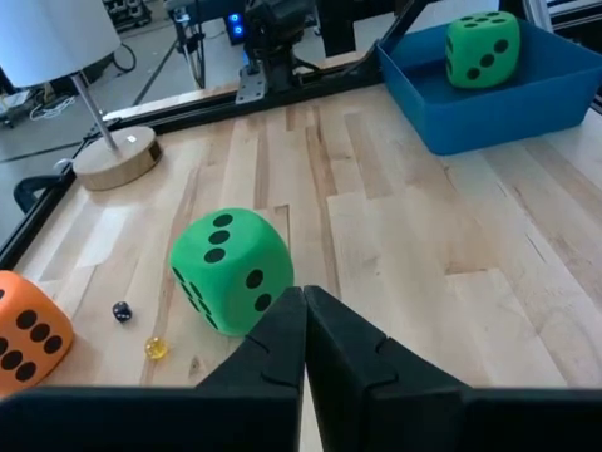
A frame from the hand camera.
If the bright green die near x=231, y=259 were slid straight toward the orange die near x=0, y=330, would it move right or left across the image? left
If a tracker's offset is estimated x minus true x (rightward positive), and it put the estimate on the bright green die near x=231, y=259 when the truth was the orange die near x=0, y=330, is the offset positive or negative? positive
